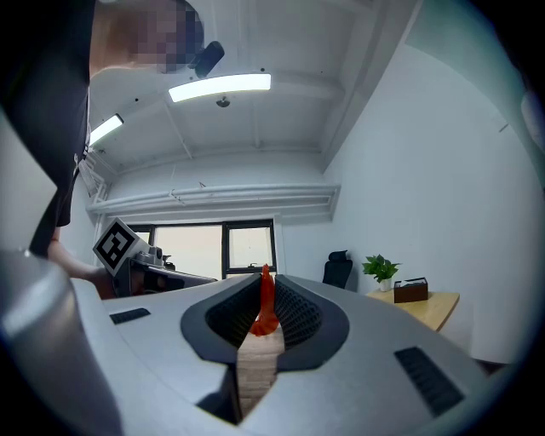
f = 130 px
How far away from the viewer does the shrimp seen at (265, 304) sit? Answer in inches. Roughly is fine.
4 in
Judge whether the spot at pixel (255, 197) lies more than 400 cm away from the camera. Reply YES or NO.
NO
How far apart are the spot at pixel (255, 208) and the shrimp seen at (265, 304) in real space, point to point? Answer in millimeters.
2177 mm
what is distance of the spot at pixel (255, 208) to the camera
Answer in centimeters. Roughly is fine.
225 cm
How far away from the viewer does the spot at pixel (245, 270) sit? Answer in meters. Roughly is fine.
2.17 m
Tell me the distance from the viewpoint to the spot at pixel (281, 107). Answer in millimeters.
1852 mm
